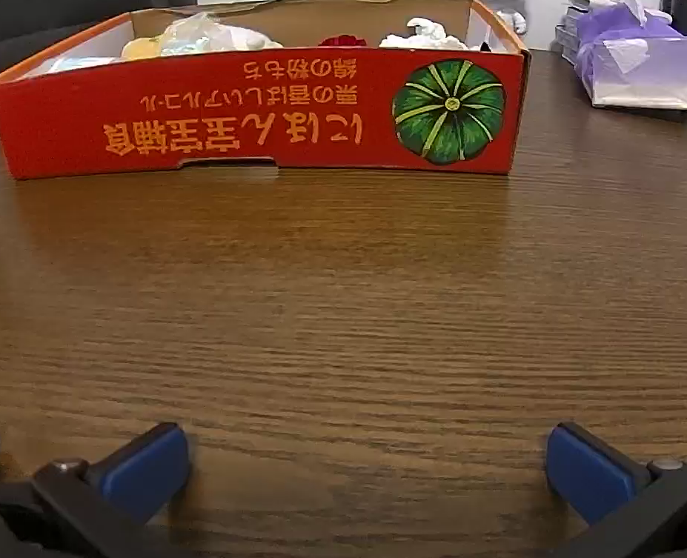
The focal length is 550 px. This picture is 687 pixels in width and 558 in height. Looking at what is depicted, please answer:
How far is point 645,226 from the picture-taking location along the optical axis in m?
0.258

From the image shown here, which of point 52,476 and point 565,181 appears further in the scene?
point 565,181

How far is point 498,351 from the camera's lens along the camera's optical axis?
190mm

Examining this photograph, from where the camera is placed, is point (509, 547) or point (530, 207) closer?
point (509, 547)

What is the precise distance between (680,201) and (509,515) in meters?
0.241

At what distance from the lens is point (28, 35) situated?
53.2 cm

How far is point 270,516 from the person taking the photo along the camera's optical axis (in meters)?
0.141

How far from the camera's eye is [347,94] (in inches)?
10.97

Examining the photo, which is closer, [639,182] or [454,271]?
[454,271]

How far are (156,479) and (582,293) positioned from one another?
17.8 cm

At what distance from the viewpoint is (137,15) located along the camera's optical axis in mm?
467

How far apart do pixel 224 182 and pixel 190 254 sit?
7.1 cm

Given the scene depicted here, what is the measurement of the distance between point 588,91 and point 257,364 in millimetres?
387

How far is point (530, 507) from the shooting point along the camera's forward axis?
0.139 metres

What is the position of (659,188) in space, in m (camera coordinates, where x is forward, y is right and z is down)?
(0.295, 0.192, -0.057)

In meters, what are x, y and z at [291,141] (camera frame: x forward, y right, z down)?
(0.299, -0.029, -0.076)

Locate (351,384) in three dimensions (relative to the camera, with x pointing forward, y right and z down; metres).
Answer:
(0.180, 0.003, 0.035)

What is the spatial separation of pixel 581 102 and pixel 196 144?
1.044 feet

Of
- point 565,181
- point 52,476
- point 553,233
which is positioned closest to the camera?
point 52,476

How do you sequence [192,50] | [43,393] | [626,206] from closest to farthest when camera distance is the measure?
[43,393] → [626,206] → [192,50]

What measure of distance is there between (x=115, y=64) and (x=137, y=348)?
174mm

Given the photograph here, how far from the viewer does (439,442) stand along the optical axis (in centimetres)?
15.9

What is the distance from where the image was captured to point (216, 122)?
0.295m
